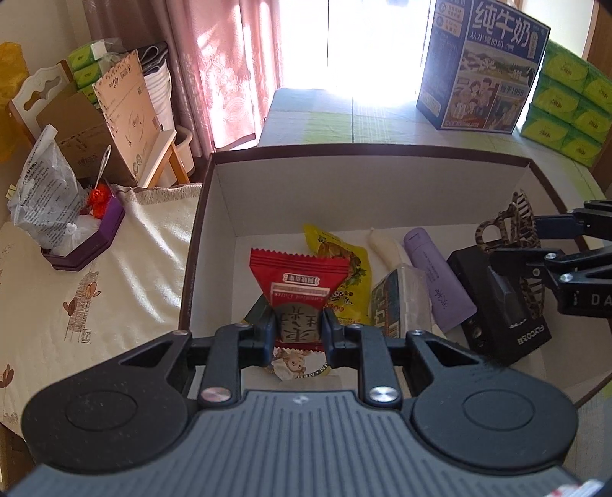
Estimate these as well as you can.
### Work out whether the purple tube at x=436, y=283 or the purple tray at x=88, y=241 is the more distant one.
purple tray

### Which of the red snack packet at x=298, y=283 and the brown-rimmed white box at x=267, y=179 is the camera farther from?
brown-rimmed white box

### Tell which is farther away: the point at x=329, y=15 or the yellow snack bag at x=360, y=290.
point at x=329, y=15

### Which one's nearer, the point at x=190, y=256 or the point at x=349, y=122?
point at x=190, y=256

